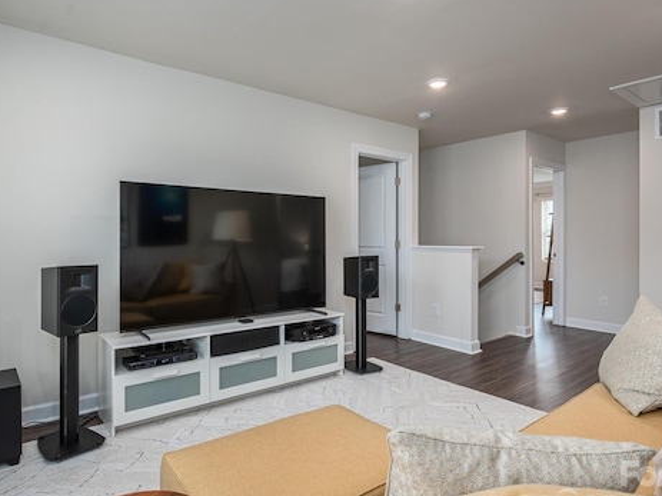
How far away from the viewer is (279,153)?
3.87m

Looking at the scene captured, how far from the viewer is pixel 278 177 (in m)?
3.85

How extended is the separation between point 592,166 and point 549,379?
10.8 feet

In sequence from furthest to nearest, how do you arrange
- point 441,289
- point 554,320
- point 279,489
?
point 554,320 > point 441,289 > point 279,489

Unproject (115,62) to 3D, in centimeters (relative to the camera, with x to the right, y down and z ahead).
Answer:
(-151, -130, 297)

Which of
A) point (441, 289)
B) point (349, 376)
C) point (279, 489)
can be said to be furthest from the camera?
point (441, 289)

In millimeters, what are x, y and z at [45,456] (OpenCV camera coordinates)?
(-1511, 1100, 2257)

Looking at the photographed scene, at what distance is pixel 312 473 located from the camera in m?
1.40

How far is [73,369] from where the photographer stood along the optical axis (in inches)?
94.6

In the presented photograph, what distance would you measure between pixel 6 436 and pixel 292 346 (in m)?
1.85

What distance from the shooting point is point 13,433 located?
7.08 feet

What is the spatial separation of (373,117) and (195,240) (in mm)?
2531

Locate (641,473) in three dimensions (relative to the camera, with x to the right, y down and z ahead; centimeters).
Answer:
(57, 41, 84)

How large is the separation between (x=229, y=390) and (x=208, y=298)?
0.67 meters

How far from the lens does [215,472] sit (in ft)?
4.52

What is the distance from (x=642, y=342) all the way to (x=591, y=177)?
15.1ft

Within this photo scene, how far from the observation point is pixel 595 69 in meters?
3.37

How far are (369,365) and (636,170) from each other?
4.10m

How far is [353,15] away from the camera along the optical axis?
8.22 feet

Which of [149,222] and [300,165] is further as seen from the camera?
[300,165]

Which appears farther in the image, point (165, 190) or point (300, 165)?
point (300, 165)

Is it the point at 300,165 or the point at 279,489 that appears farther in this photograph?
the point at 300,165

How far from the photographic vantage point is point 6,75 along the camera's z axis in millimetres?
2566
